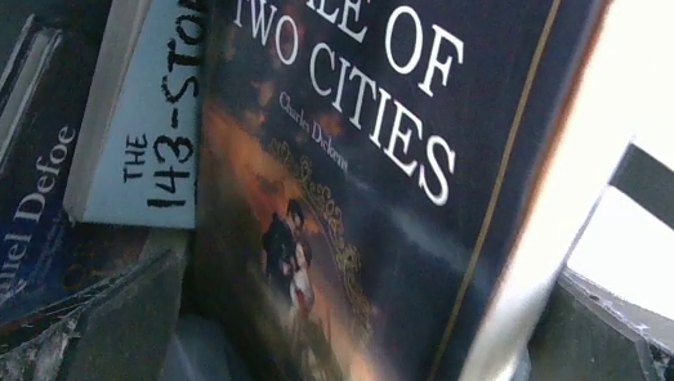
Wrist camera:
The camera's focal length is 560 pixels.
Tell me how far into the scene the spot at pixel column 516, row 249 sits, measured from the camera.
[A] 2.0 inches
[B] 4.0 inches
B
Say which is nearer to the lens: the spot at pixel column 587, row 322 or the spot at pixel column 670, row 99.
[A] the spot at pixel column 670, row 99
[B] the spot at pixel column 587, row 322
B
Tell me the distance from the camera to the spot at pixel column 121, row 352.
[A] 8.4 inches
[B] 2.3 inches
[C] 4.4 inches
C
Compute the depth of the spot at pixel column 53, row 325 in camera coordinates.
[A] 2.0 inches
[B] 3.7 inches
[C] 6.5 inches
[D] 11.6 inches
B
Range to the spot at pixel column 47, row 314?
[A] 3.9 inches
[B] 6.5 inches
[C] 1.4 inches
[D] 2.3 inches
A
